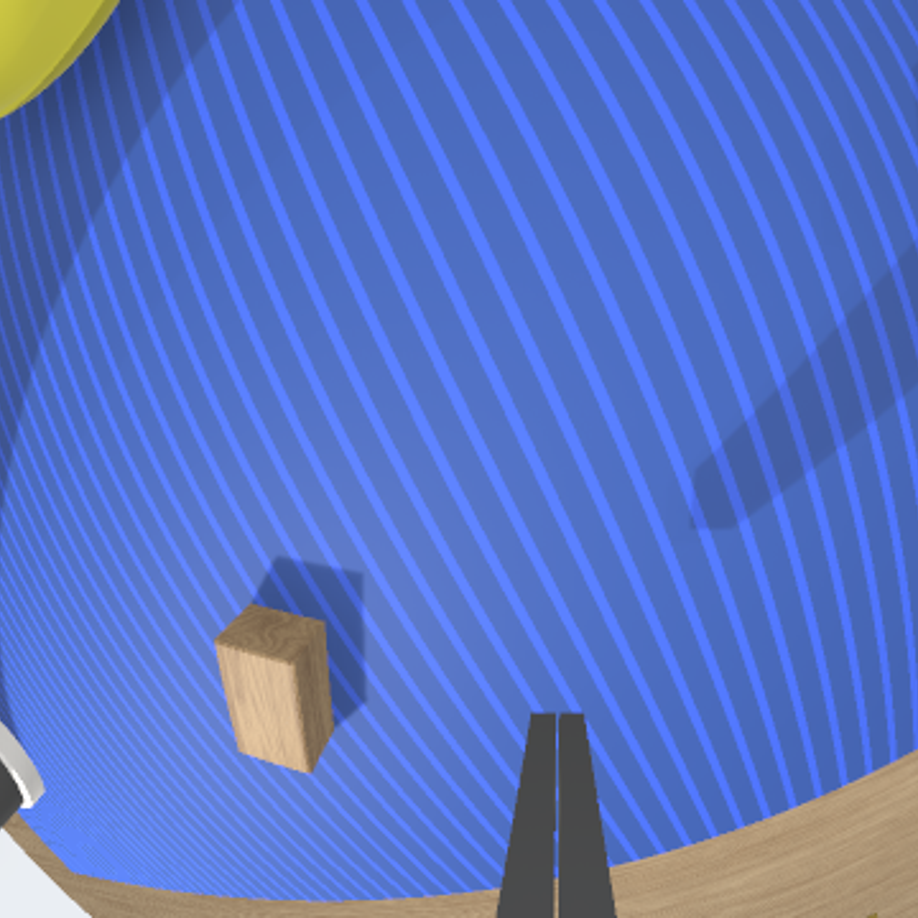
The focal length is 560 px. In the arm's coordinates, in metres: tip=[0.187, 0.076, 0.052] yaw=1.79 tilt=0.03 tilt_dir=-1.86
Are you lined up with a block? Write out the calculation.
Block: pixel (276, 684)
Spot straight below the gripper: (561, 623)
Offset right in the image ≈ -0.086 m
Offset up in the image ≈ -0.013 m
Image right, in the arm's axes = (cos(yaw), sin(yaw)) = (cos(1.79), sin(1.79)) = (-0.217, 0.976)
Image up, in the arm's axes = (-sin(yaw), cos(yaw)) = (-0.976, -0.217)
Move = offset right × image right + offset up × image up = -0.086 × (-0.217, 0.976) + (-0.013) × (-0.976, -0.217) = (0.031, -0.081) m
New position = tip + move = (0.187, 0.076) + (0.031, -0.081) = (0.218, -0.005) m
Distance to move = √(0.031² + (-0.081)²) = 0.087 m
Lined up (within 0.02 m)? 0.087 ≥ 0.02, so no
